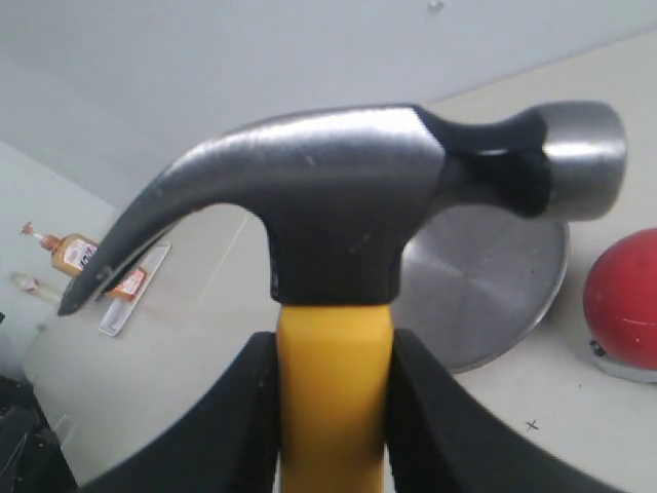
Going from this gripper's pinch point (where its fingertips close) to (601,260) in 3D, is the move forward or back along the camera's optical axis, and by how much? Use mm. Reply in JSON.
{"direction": "forward", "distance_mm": 188}

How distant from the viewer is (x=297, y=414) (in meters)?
0.105

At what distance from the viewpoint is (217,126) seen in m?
1.054

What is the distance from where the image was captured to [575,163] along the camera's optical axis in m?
0.089

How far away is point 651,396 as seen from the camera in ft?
1.009

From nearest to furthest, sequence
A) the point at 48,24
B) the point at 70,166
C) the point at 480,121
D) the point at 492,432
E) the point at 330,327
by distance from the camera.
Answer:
the point at 492,432, the point at 330,327, the point at 480,121, the point at 48,24, the point at 70,166

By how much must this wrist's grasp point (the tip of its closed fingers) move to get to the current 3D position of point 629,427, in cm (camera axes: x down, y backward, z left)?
(8.7, -18.7, -18.1)

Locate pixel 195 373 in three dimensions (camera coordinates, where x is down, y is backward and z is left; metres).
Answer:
(0.225, -0.782, 0.202)

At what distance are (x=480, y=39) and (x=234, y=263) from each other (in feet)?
1.809

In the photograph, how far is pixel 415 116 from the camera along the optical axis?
0.091 meters

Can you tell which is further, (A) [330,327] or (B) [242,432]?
(A) [330,327]

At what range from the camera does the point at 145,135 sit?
49.62 inches

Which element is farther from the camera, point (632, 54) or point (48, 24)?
point (48, 24)

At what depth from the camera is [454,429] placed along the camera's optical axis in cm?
7.6

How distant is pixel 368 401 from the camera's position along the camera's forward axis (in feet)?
0.339

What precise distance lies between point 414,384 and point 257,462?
0.098 ft

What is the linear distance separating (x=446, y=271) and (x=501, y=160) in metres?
0.412

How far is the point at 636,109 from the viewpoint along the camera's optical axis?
1.431ft

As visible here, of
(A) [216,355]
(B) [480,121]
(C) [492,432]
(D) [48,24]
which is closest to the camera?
(C) [492,432]

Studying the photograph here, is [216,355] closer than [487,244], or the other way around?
[487,244]

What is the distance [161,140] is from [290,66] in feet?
1.957

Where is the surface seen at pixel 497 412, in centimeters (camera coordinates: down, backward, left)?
(13.6, -37.6, -12.5)

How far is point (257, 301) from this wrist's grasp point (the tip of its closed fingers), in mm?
655

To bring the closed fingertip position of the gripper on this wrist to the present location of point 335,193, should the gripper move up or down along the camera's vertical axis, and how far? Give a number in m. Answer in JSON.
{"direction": "up", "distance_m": 0.040}

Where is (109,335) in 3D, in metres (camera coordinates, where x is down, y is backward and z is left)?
(0.259, -1.225, 0.523)

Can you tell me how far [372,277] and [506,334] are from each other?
336mm

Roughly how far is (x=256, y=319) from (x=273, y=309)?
0.039m
